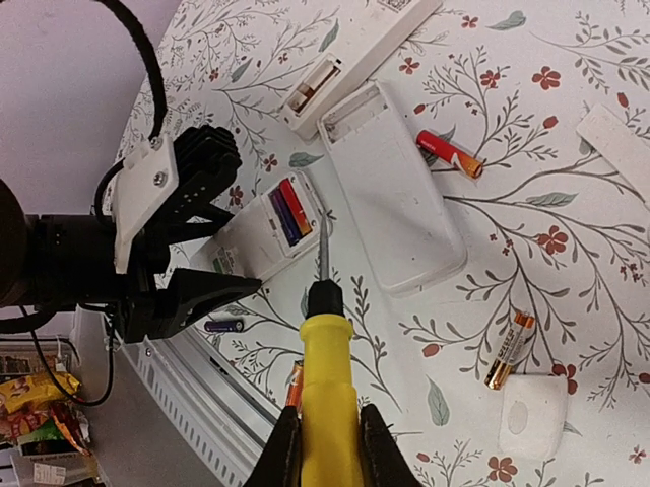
In the real scene, the spot at <221, 114> and the spot at <444, 202> are separated by 24.8 cm, point to point.
When the spot at <158, 162> and the spot at <426, 275> are compared by camera distance, the farther is the spot at <426, 275>.
Behind the spot at <444, 202>, at a greater camera distance, sits the spot at <190, 337>, by 13.6 cm.
Along the camera's viewing axis, the spot at <429, 100> is 20.3 cm out.
Out of the spot at <221, 114> and the spot at <576, 327>, the one further from the camera is the spot at <221, 114>.
The spot at <426, 275> and the spot at <158, 162> are 14.7 cm apart.
